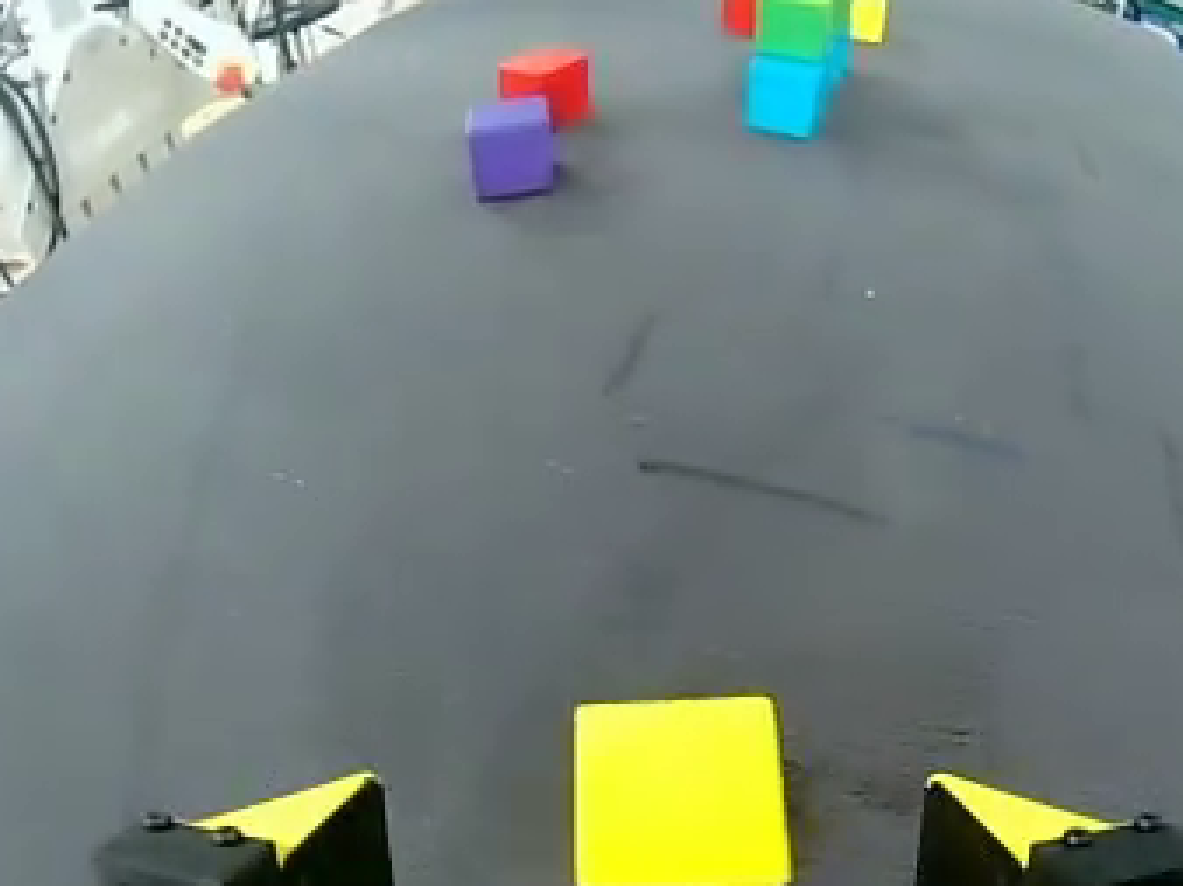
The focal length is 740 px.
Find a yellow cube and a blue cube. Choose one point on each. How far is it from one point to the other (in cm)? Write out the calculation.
Yellow cube: pixel (677, 779), depth ≈ 10.4 cm
Blue cube: pixel (785, 99), depth ≈ 27.9 cm
Difference across the image ≈ 22.6 cm
Depth difference = 27.9 − 10.4 = 17.5 cm
Straight-line distance = √(difference across the image² + depth difference²) = √(22.6² + 17.5²) = 28.6 cm
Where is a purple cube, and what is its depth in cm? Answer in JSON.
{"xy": [512, 141], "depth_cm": 23.4}
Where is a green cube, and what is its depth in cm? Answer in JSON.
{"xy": [792, 19], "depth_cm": 25.8}
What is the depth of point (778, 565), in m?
0.161
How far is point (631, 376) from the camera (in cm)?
19.6
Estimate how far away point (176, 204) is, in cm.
27.7
